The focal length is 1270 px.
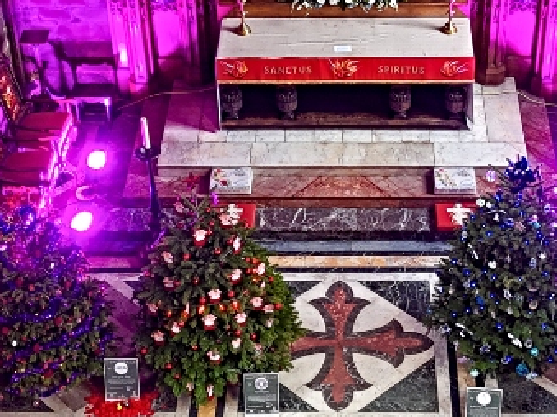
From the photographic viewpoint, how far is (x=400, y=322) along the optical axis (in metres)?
14.4

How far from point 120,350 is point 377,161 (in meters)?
4.46

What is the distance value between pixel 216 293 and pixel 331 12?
19.6 feet

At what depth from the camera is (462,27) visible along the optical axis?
1673 cm

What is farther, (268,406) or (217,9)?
(217,9)

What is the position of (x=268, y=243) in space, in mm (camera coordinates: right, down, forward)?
(-122, 440, 15789)

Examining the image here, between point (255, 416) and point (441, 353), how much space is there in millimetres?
2224

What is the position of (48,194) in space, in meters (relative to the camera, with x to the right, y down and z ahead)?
(-2.93, -0.18, 16.31)

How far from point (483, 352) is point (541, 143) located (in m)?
5.06

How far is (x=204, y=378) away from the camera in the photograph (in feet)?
42.2

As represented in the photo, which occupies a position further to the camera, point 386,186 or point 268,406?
point 386,186

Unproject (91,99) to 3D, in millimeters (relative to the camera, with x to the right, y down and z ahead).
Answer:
(-2667, -1555, 18273)

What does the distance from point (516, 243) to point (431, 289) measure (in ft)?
8.53

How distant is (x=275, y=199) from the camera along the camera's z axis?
1632cm

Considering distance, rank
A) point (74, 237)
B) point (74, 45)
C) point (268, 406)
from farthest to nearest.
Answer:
point (74, 45)
point (74, 237)
point (268, 406)

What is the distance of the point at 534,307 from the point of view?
41.2ft

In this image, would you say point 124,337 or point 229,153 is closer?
point 124,337

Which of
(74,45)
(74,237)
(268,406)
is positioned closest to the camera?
(268,406)

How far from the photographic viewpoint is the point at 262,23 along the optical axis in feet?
55.8

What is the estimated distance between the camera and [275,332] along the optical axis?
1302cm

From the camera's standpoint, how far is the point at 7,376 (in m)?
13.5

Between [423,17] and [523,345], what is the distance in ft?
19.0

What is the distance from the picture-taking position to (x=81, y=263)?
42.6 feet
